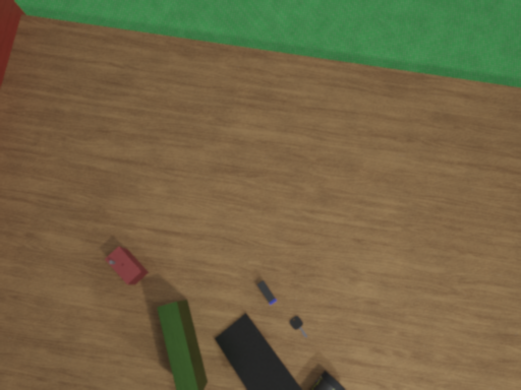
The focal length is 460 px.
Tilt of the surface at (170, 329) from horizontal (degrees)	0
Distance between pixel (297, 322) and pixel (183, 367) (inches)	11
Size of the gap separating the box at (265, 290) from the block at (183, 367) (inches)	6
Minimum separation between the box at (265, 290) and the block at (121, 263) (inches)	10
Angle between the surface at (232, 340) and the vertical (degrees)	60
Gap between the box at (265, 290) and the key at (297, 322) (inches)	2
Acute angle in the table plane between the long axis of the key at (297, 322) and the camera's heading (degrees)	39
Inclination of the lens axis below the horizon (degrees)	79
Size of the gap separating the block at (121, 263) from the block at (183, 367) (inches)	4
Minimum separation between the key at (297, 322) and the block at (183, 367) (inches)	8
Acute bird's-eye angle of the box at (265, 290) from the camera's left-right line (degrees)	56
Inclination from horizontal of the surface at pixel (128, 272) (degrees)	1
